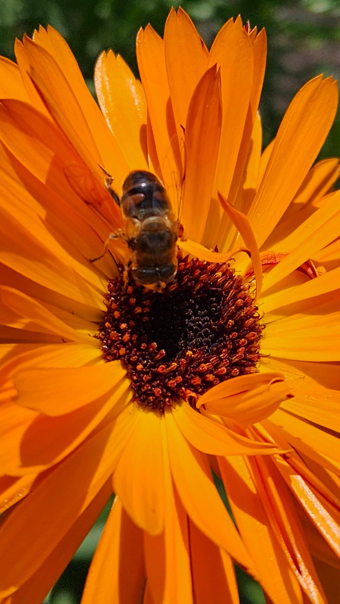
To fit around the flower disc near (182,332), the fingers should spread 20 mm.
